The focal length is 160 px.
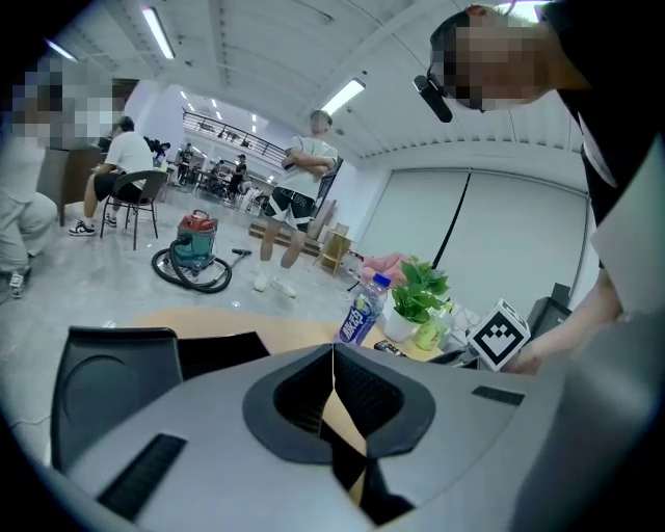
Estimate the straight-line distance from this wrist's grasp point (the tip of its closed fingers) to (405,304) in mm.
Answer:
487

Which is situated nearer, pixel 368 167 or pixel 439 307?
pixel 439 307

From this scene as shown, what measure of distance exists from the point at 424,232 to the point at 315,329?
2.572m

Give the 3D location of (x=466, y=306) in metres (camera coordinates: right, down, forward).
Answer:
(1.726, 0.485, 1.624)

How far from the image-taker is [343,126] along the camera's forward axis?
2.621 metres

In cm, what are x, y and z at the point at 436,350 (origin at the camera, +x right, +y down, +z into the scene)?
(45.8, 35.8, 56.1)

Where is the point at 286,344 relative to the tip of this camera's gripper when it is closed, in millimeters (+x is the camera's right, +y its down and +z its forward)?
(-104, 110, 202)

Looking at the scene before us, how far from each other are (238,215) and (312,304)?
117.37 inches

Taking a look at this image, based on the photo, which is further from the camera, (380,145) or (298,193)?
(380,145)

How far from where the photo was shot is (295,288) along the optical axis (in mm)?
1684

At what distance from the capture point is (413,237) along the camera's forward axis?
8.082 ft

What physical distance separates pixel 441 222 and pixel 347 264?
177.1cm

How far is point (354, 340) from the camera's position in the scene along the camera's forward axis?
1.151ft

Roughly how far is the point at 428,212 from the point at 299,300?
242.7 cm

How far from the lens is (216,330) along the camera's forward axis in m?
0.254

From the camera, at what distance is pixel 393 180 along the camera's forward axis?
306.4 centimetres

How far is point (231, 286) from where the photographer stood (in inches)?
45.22

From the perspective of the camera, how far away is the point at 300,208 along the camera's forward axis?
1188 millimetres

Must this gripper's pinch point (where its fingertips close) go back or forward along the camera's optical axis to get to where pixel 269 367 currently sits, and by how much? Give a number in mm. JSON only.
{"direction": "back", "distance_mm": 40}

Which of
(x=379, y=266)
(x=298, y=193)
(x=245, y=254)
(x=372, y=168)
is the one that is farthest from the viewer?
(x=372, y=168)

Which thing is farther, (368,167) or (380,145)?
(368,167)

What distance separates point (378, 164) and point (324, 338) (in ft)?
12.993

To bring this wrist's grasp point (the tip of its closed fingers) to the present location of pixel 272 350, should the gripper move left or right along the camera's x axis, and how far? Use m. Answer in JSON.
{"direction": "left", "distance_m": 0.123}

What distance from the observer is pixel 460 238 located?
184.0 cm

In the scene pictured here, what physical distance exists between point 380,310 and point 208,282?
1252mm

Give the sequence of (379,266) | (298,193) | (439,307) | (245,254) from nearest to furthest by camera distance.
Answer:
(439,307), (298,193), (245,254), (379,266)

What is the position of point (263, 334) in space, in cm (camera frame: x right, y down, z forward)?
(-14.5, 14.2, 30.9)
